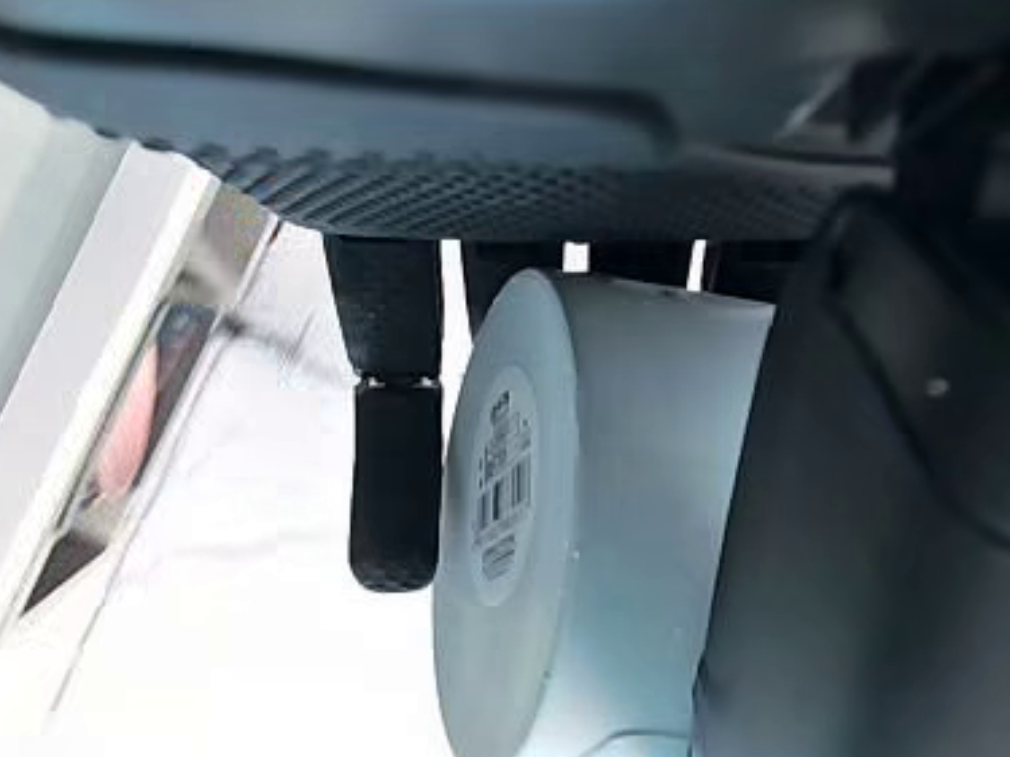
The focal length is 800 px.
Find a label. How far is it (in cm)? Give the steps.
Pixel: (502, 467)
Endpoints: (497, 605), (508, 368)
Apparent size = √((508 − 497)² + (605 − 368)²) = 237 px
Physical size ≈ 3.2 cm
Depth = focal length × physical size ÷ apparent size = 800 × 3.2 ÷ 237 = 10.8 cm
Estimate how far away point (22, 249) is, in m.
0.544
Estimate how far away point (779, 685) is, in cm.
6.0
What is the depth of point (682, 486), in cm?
8.3
